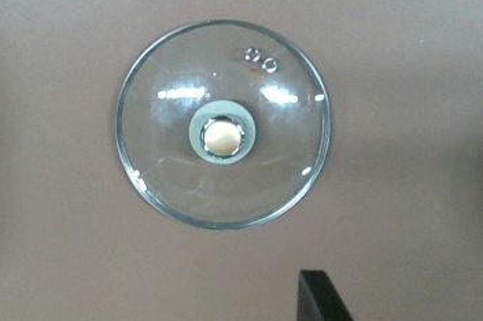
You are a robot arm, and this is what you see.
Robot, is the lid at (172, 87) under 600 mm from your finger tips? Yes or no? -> Yes.
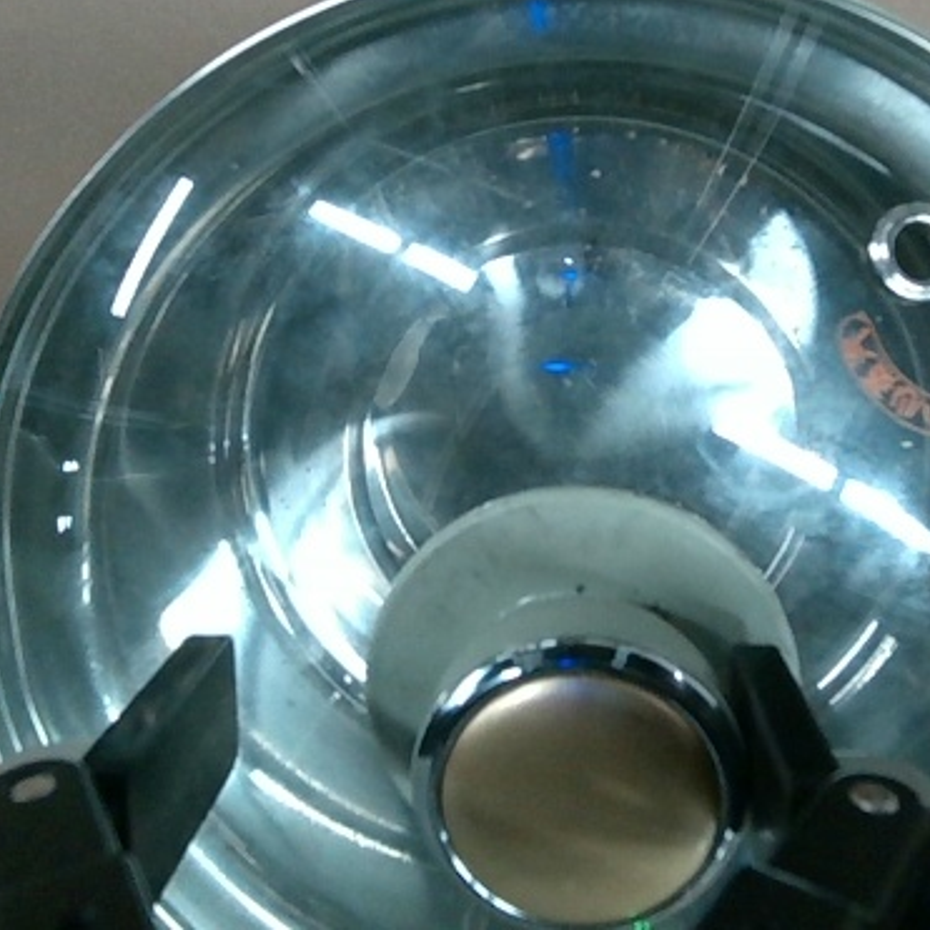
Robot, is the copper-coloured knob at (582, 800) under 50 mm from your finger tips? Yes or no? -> Yes.
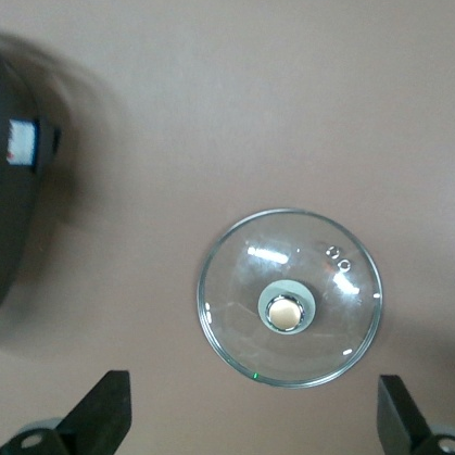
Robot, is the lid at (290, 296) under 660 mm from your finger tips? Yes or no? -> Yes.
